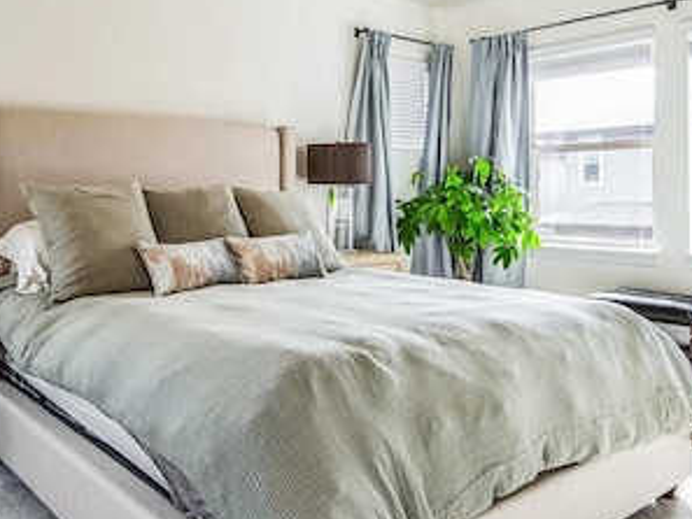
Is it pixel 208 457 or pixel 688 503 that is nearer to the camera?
pixel 208 457

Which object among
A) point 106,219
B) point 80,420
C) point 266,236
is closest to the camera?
point 80,420

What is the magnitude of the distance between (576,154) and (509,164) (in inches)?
17.6

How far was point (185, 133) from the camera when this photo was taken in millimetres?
3471

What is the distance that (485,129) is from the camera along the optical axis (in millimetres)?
5257

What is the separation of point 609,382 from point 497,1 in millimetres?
3863

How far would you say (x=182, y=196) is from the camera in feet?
9.72

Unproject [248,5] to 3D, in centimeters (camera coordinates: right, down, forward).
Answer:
(-64, -166, 399)

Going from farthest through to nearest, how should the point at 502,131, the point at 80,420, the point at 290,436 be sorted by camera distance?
the point at 502,131 → the point at 80,420 → the point at 290,436

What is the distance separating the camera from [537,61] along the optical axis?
5.16 metres

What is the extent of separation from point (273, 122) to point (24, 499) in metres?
2.83

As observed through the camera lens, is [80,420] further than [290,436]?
Yes

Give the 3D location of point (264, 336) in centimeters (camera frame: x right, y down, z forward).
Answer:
(-23, 20, 171)

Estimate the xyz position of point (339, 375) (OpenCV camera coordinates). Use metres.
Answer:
(-0.03, 0.26, 1.50)

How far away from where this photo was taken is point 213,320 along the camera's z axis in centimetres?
192

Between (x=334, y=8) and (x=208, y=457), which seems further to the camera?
(x=334, y=8)

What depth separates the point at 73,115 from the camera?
9.70 feet

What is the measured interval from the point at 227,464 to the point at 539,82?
15.1 feet

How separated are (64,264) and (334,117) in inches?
108

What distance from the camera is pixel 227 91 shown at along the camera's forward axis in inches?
154

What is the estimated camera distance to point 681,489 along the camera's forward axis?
9.32 feet

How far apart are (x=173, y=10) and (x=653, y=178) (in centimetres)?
332

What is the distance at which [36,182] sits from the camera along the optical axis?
111 inches
